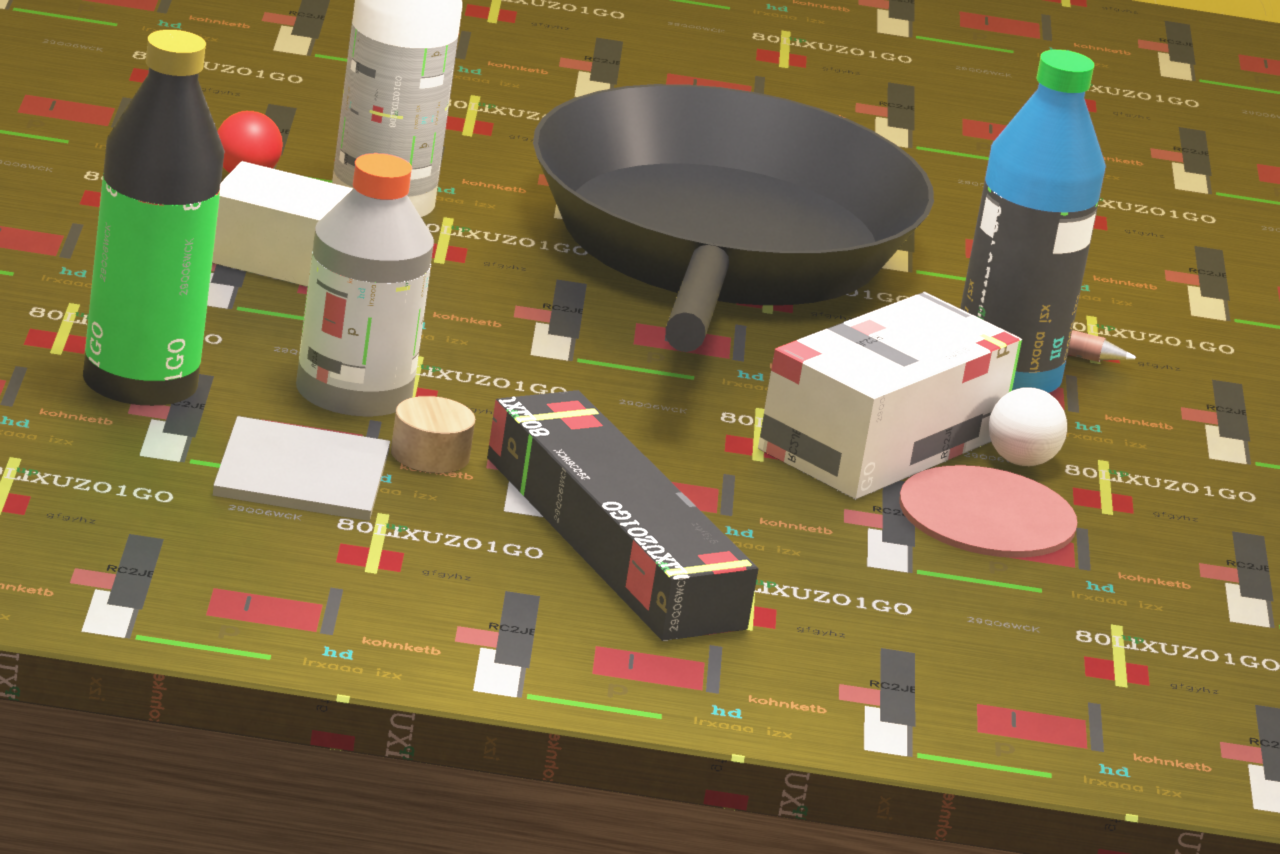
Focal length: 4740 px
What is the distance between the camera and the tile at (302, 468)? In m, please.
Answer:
2.46
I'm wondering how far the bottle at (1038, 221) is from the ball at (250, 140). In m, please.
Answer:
0.47
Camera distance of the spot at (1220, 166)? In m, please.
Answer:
3.03
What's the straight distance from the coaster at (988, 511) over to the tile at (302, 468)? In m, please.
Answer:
0.37
